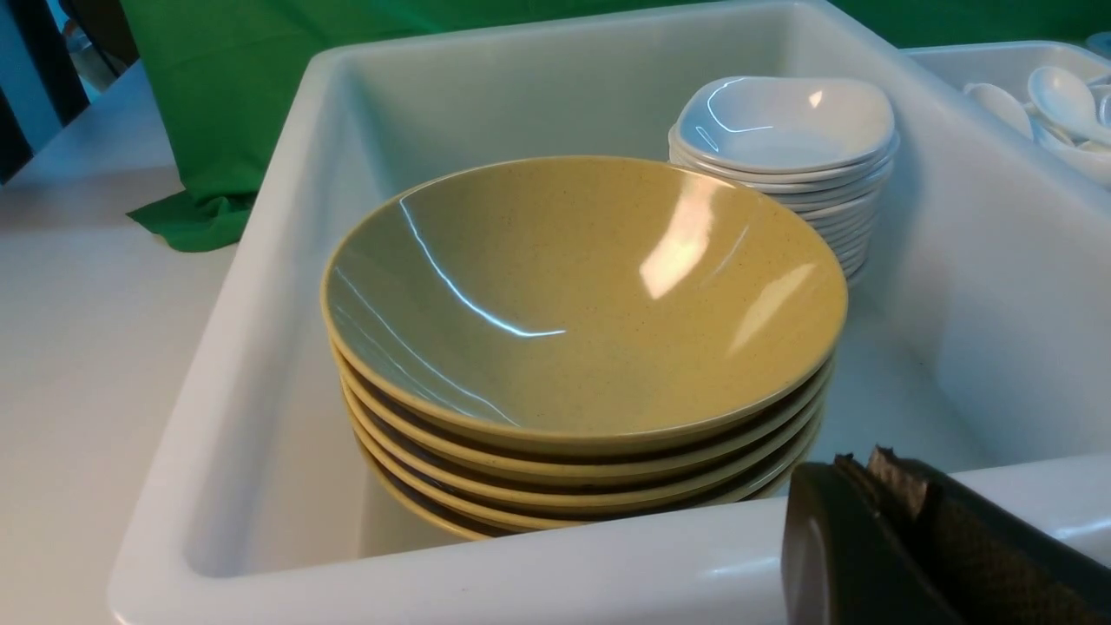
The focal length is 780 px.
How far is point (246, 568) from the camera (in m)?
0.260
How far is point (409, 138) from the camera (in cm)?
64.5
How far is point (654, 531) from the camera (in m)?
0.209
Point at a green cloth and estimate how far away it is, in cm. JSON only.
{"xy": [226, 49], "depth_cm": 64.6}
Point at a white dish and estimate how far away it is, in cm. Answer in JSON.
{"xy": [761, 124], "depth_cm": 51.4}
